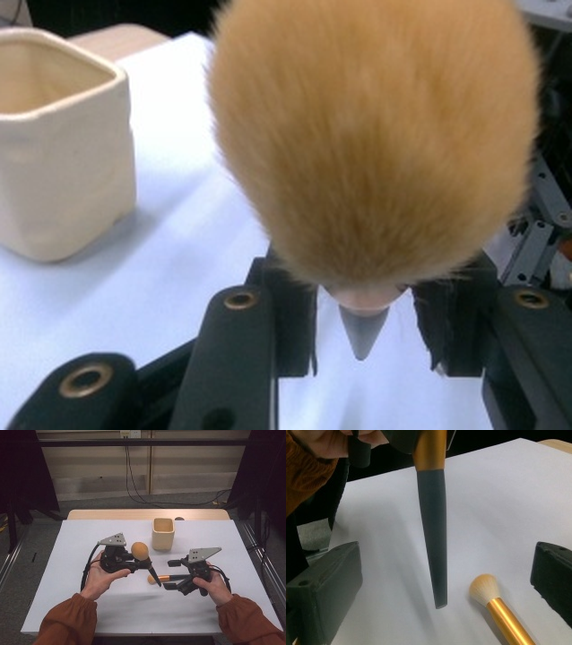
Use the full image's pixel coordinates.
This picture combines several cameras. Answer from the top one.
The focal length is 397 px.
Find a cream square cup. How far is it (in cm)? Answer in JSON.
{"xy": [32, 137], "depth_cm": 18.6}
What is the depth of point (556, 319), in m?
0.065
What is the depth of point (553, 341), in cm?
6.0
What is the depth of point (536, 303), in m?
0.070
